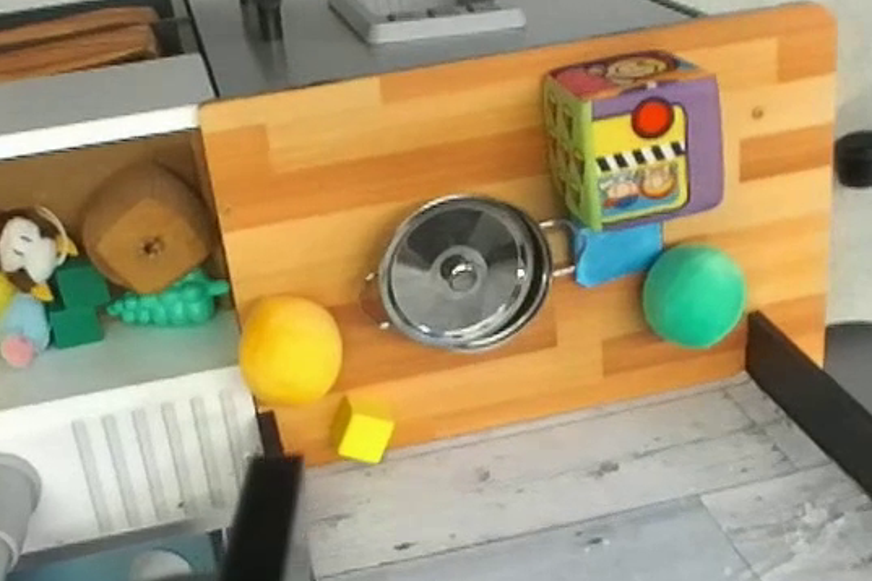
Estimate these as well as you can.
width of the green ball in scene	62 mm
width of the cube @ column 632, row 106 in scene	102 mm
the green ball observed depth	733 mm
